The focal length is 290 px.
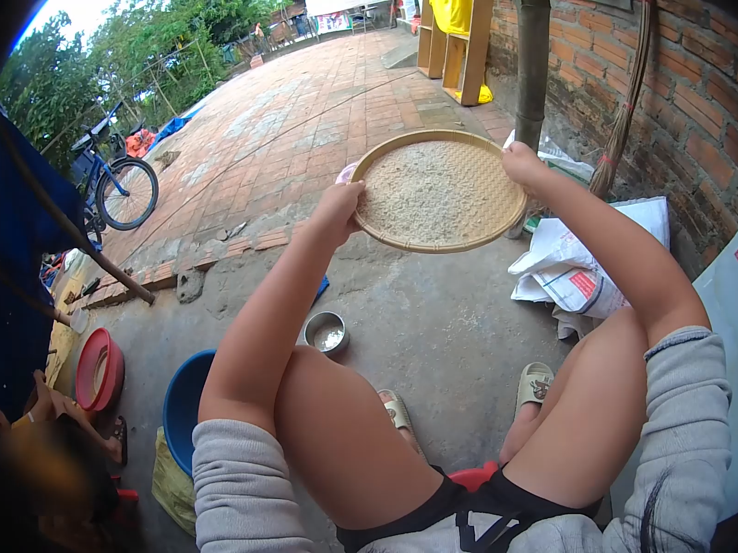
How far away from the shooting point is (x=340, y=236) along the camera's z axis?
367 millimetres

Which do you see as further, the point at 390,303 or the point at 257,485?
the point at 390,303

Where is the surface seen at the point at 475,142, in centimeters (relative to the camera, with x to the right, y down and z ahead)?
(18.4, -23.6, 43.6)

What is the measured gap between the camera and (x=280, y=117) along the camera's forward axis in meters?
1.981

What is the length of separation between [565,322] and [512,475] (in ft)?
1.612

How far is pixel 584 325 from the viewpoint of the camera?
23.64 inches

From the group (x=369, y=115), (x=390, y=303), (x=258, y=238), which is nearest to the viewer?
(x=390, y=303)

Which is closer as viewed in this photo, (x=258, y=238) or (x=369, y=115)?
(x=258, y=238)

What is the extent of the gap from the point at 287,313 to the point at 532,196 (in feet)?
1.119

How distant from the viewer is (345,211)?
1.211 ft

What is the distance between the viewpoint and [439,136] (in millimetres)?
457

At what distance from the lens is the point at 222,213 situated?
4.492ft

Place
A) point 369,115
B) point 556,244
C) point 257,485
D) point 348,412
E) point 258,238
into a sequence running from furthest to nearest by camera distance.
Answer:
point 369,115, point 258,238, point 556,244, point 348,412, point 257,485

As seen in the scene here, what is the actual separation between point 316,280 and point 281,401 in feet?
0.475

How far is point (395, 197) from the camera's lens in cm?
40.6

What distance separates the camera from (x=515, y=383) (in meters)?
0.648

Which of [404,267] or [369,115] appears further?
[369,115]

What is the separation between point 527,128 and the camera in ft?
1.715

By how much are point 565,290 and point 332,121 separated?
1.696 m

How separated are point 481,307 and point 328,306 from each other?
0.483 metres

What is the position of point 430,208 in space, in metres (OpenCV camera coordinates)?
(0.085, -0.093, 0.379)

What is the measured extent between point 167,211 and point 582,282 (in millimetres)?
2264

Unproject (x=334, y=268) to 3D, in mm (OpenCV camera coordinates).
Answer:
(-120, -26, 971)
